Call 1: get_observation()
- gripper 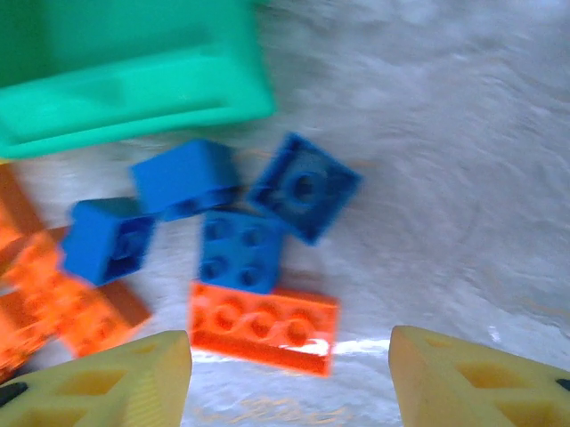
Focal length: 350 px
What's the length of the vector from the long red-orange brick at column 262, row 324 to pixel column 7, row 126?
roughly 127 mm

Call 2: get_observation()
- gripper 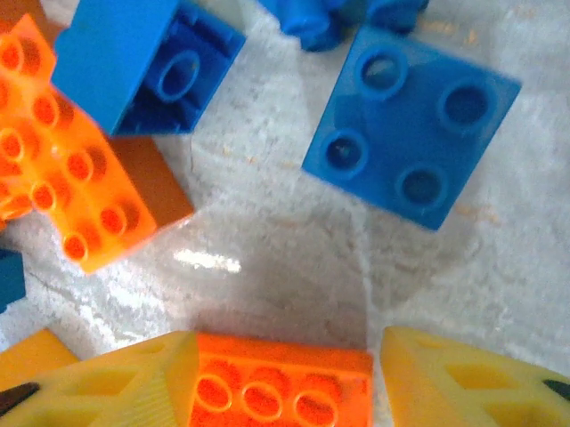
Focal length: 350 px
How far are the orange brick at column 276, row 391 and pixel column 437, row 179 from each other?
roughly 72 mm

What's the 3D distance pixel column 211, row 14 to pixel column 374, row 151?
roughly 60 mm

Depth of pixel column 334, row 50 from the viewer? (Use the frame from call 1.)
roughly 144 mm

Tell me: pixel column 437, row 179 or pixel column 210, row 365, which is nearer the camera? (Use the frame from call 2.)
pixel column 437, row 179

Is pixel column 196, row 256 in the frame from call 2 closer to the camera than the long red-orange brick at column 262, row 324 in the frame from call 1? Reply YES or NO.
YES

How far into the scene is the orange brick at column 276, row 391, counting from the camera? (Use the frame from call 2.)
roughly 97 mm

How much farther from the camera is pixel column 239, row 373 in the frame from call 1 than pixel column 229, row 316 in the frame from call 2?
52 mm

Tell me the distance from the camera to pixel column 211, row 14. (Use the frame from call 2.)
roughly 92 mm

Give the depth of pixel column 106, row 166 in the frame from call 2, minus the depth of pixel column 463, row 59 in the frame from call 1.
-45 mm

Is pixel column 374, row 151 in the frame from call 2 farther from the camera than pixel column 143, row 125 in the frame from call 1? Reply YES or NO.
NO

